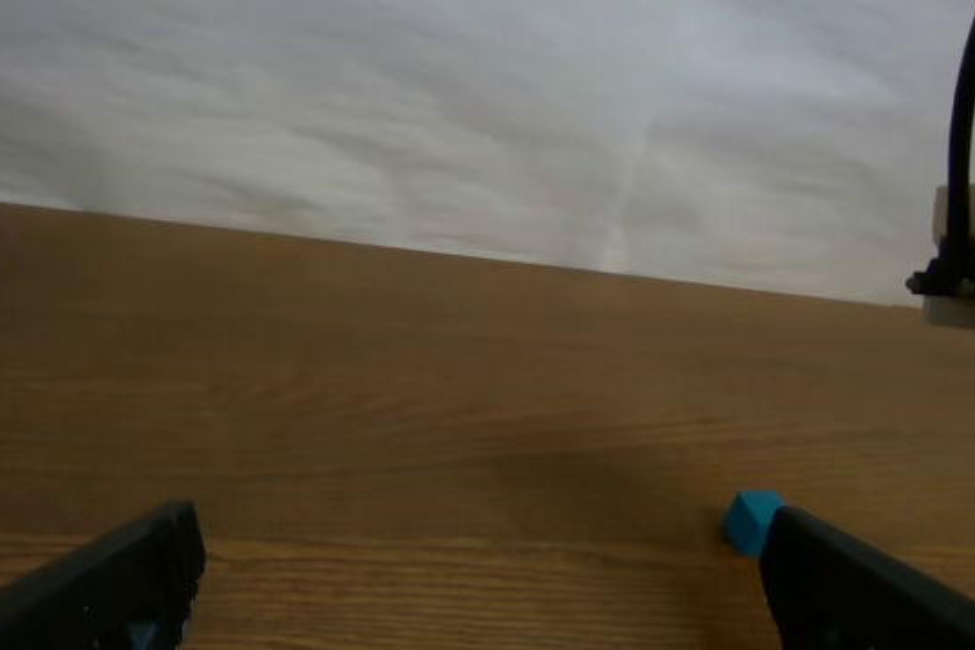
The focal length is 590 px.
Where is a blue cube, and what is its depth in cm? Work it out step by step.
Location: (753, 508)
Edges: (737, 547), (762, 492)
Apparent size = √((762 - 737)² + (547 - 492)²) = 60 px
True size ≈ 3.7 cm
Distance = focal length · true size / apparent size = 590 · 3.7 / 60 = 36.4 cm
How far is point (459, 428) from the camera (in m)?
0.395
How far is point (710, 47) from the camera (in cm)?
56.9
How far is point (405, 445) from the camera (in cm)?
37.3
